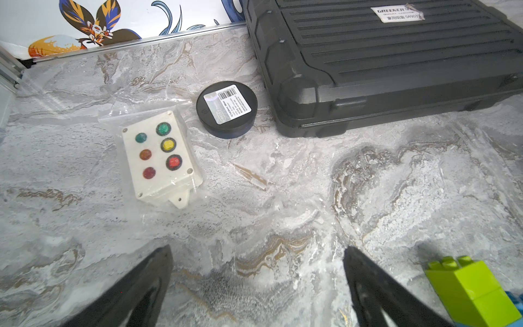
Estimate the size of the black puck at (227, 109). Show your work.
Physical size ≈ 8.0 cm
Opposite edges: (196, 109), (257, 109)
Size in pixels = 257 - 196 = 61 px
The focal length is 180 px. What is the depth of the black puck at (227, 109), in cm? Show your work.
Depth = focal length × physical size / size in pixels = 180 × 8.0 / 61 = 23.6 cm
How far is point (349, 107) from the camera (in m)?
0.195
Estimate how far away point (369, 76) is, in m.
0.198
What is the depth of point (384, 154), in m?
0.242
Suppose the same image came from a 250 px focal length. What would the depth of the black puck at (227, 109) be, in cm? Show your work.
Depth = focal length × physical size / size in pixels = 250 × 8.0 / 61 = 32.8 cm
